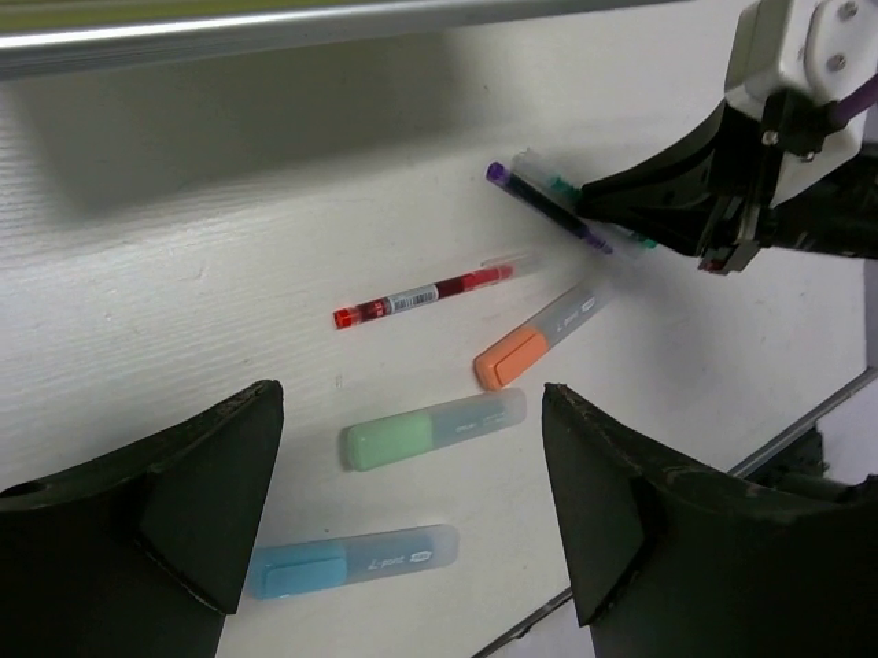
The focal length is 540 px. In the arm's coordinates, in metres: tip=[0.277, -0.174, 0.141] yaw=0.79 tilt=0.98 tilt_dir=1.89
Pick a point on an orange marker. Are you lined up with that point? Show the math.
Orange marker: at (504, 362)
Going straight down, the gripper lands at: (268, 358)
Error right in the picture ≈ 0.133 m
Error up in the picture ≈ -0.008 m
Picture right, in the arm's axes = (cos(yaw), sin(yaw)) = (cos(0.79), sin(0.79)) = (0.704, 0.710)
Picture up, in the arm's axes = (-sin(yaw), cos(yaw)) = (-0.710, 0.704)
Move = error right · picture right + error up · picture up = 0.133 · (0.704, 0.710) + (-0.008) · (-0.710, 0.704) = (0.099, 0.089) m
New position = tip + move = (0.277, -0.174) + (0.099, 0.089) = (0.376, -0.085) m
Length of the move = √(0.099² + 0.089²) = 0.133 m
Lined up (within 0.02 m)? 0.133 ≥ 0.02, so no
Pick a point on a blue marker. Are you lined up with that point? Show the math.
Blue marker: at (294, 569)
Going straight down, the gripper lands at: (268, 358)
Error right in the picture ≈ 0.007 m
Error up in the picture ≈ -0.101 m
Picture right, in the arm's axes = (cos(yaw), sin(yaw)) = (cos(0.79), sin(0.79)) = (0.704, 0.710)
Picture up, in the arm's axes = (-sin(yaw), cos(yaw)) = (-0.710, 0.704)
Move = error right · picture right + error up · picture up = 0.007 · (0.704, 0.710) + (-0.101) · (-0.710, 0.704) = (0.077, -0.066) m
New position = tip + move = (0.277, -0.174) + (0.077, -0.066) = (0.354, -0.240) m
Length of the move = √(0.077² + (-0.066)²) = 0.101 m
Lined up (within 0.02 m)? 0.101 ≥ 0.02, so no
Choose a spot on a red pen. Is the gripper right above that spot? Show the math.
Red pen: at (498, 270)
Going straight down, the gripper lands at: (268, 358)
Error right in the picture ≈ 0.135 m
Error up in the picture ≈ 0.046 m
Picture right, in the arm's axes = (cos(yaw), sin(yaw)) = (cos(0.79), sin(0.79)) = (0.704, 0.710)
Picture up, in the arm's axes = (-sin(yaw), cos(yaw)) = (-0.710, 0.704)
Move = error right · picture right + error up · picture up = 0.135 · (0.704, 0.710) + 0.046 · (-0.710, 0.704) = (0.062, 0.128) m
New position = tip + move = (0.277, -0.174) + (0.062, 0.128) = (0.339, -0.046) m
Length of the move = √(0.062² + 0.128²) = 0.142 m
Lined up (within 0.02 m)? 0.142 ≥ 0.02, so no
